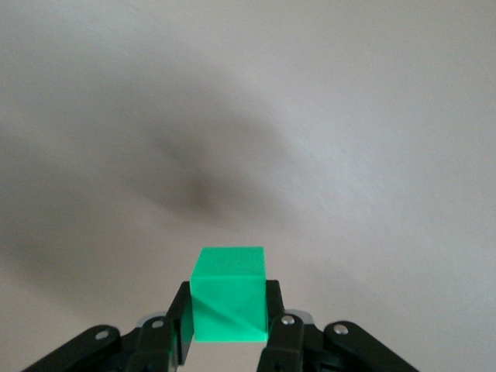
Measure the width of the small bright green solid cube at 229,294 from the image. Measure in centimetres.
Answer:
3.3 cm.
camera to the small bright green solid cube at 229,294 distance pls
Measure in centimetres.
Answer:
13.4 cm.
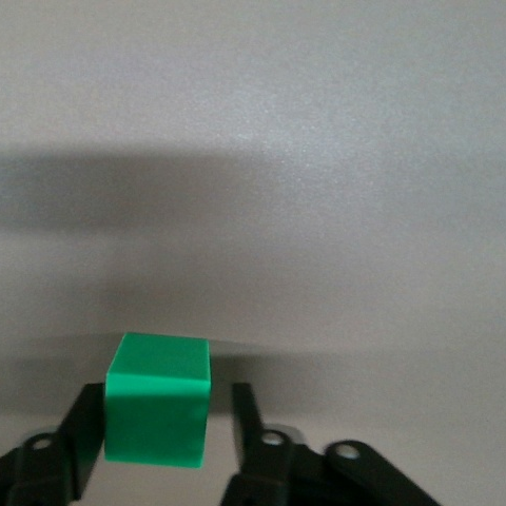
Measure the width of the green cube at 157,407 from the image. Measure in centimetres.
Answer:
3.5 cm.
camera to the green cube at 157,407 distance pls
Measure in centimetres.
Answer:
13.5 cm.
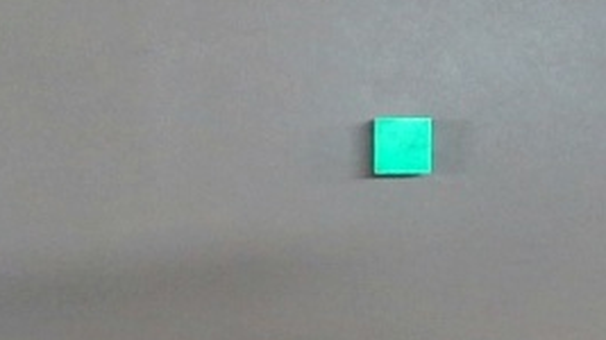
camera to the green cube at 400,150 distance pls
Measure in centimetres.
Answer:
54.9 cm.
